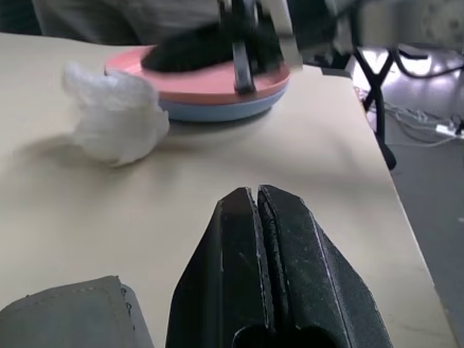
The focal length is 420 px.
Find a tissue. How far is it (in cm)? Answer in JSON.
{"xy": [123, 124], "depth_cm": 29.6}
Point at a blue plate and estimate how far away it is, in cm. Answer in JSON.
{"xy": [254, 108], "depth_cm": 39.5}
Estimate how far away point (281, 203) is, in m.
0.082
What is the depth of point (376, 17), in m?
0.254
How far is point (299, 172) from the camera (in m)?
0.328
